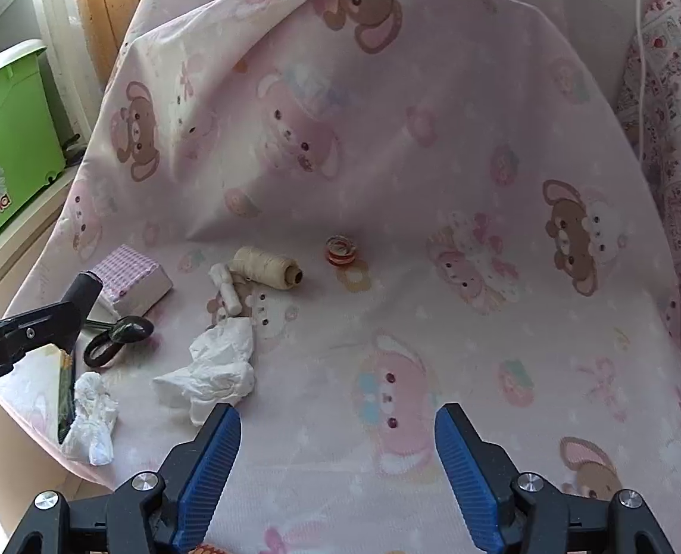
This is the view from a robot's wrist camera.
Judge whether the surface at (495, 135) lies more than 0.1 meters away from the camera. yep
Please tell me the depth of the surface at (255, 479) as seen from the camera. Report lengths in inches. 6.3 inches
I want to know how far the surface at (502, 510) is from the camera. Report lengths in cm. 6.0 centimeters
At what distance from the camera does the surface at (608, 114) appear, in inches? 7.2 inches
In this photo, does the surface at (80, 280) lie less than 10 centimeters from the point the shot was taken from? nope
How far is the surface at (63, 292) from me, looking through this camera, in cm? 28.6 centimeters
